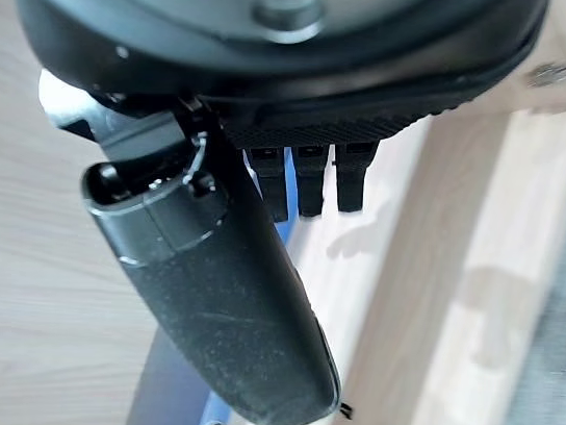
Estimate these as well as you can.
From the viewpoint of this photo, point column 41, row 268 is 38.3 cm away.
Between point column 26, row 309 and point column 228, row 334, the greater distance from the camera belongs to point column 26, row 309.
In camera coordinates, point column 78, row 32 has a depth of 4.5 cm.
From the lens, point column 194, row 311 is about 6.1 cm away.
The nearer to the camera, of point column 248, row 281 and point column 81, row 360, is point column 248, row 281.
